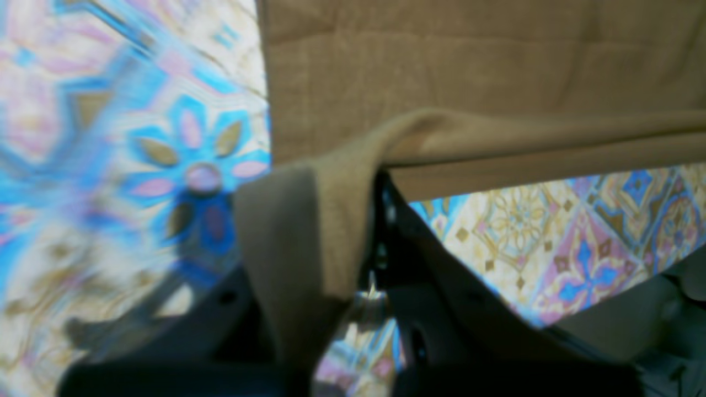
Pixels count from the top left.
> Need depth of the spot at [571, 230] from the camera. I need it in cm. Round it.
About 23 centimetres
> What is the depth value of the spot at [554, 322]? I need it in cm. Round it.
About 23 centimetres
> How far are the spot at [531, 61] and the spot at [85, 182] from each other? I need it in cm. Round it.
About 25 centimetres
> Can you tell how far the spot at [531, 61] is from the camera? I need it in cm. Round it.
About 18 centimetres
> How far does the spot at [105, 349] lie from the point of view of this shot? I need it in cm. Round it.
About 14 centimetres
